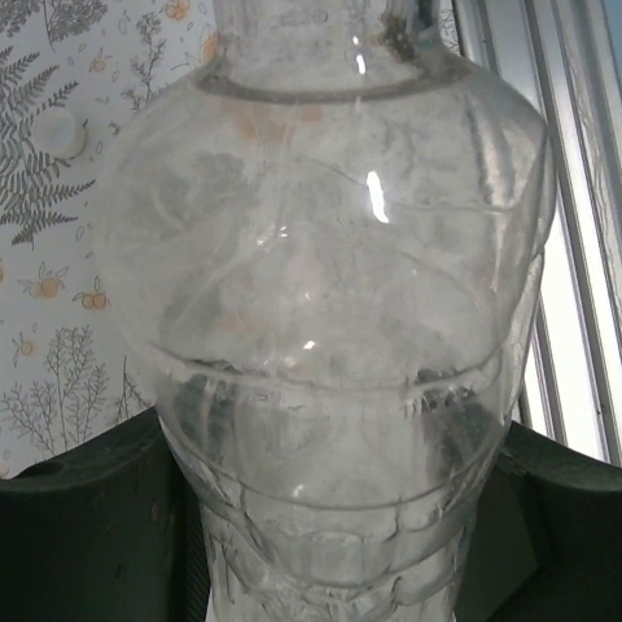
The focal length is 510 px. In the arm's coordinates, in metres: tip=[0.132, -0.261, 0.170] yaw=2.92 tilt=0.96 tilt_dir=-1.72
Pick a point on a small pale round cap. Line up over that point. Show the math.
Small pale round cap: pixel (60, 130)
Going straight down, the gripper lands at: (358, 365)
Offset right in the picture ≈ -0.201 m
Offset up in the picture ≈ 0.158 m
Picture right, in the arm's axes = (cos(yaw), sin(yaw)) = (cos(2.92), sin(2.92)) = (-0.976, 0.220)
Picture up, in the arm's axes = (-sin(yaw), cos(yaw)) = (-0.220, -0.976)
Move = offset right * picture right + offset up * picture up = -0.201 * (-0.976, 0.220) + 0.158 * (-0.220, -0.976) = (0.161, -0.198) m
Target = tip + move = (0.132, -0.261) + (0.161, -0.198) = (0.293, -0.459) m
Length of the move = sqrt(0.161^2 + (-0.198)^2) = 0.255 m
Lined up to begin with (within 0.02 m)? 0.255 >= 0.02, so no
